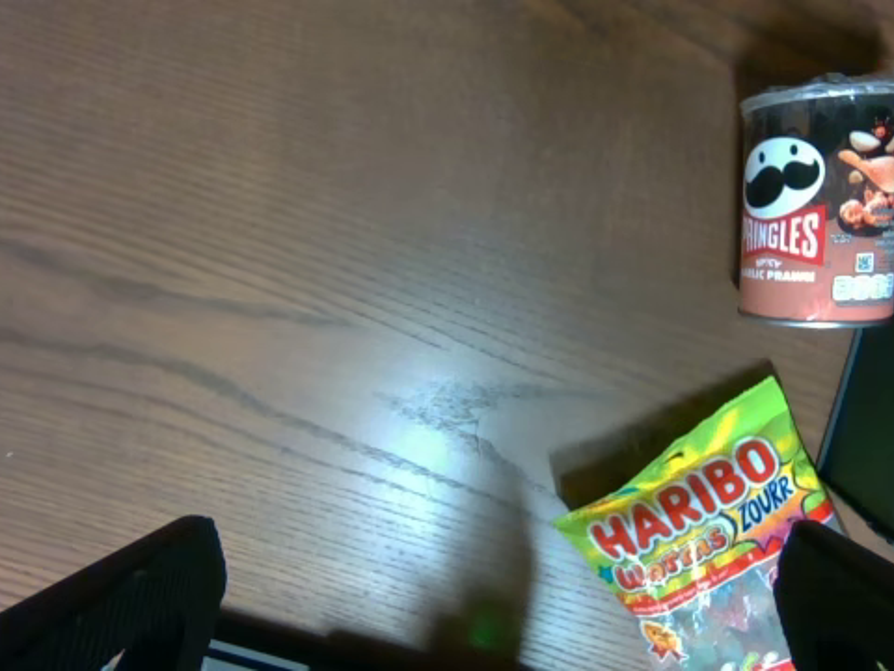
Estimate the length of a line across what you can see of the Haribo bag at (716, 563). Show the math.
Actual size ≈ 12.3 cm
Edges: (640, 617), (822, 491)
Size in the image = √((822 − 640)² + (617 − 491)²) = 221 px
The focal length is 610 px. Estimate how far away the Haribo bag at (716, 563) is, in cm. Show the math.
Distance from the camera = focal length × actual size ÷ size in the image = 610 × 12.3 ÷ 221 = 34.0 cm
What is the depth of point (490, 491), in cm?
35.6
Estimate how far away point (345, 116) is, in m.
0.320
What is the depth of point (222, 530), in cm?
37.2
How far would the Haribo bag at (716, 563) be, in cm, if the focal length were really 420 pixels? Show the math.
Distance from the camera = focal length × actual size ÷ size in the image = 420 × 12.3 ÷ 221 = 23.4 cm
